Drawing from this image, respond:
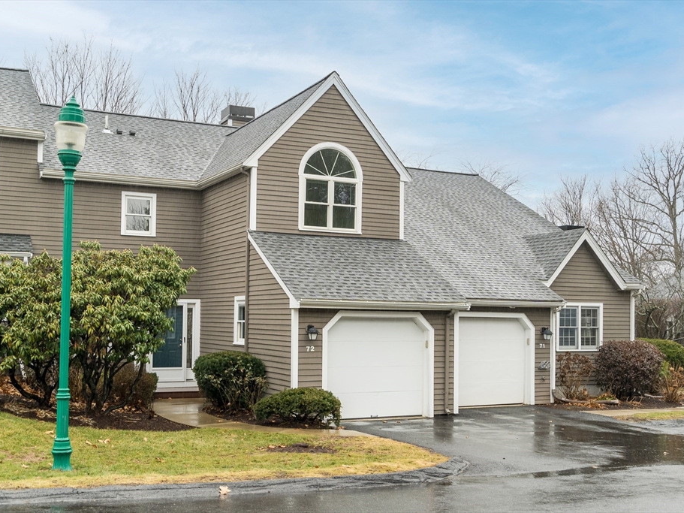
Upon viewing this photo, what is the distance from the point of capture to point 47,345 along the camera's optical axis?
14506 millimetres

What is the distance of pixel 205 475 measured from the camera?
33.7 feet

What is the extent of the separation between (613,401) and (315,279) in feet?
30.3

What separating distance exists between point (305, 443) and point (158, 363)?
363 inches

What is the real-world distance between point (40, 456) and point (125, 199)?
1096cm

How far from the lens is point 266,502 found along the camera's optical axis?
925 cm

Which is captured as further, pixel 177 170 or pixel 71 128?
pixel 177 170

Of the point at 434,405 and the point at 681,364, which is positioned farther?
the point at 681,364

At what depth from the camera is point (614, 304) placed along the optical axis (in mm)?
22876

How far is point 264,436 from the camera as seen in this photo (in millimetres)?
13966

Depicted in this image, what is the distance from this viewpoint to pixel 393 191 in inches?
794

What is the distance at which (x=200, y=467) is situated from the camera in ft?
36.0

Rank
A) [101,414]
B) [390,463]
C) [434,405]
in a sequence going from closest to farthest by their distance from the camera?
[390,463] → [101,414] → [434,405]

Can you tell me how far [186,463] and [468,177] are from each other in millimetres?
19505

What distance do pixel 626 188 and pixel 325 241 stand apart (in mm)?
24985

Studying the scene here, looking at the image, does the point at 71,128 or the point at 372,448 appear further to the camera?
the point at 372,448

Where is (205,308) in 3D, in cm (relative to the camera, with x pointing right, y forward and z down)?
(-388, 2157, 147)

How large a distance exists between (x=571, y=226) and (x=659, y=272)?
46.1ft

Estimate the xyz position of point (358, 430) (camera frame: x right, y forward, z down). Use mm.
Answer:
(340, 15575, 3579)

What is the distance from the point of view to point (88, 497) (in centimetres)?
903

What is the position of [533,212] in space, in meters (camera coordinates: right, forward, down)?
(6.80, 26.85, -1.55)

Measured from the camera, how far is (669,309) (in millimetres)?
29674

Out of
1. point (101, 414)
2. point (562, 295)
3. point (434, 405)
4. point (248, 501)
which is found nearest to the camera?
point (248, 501)
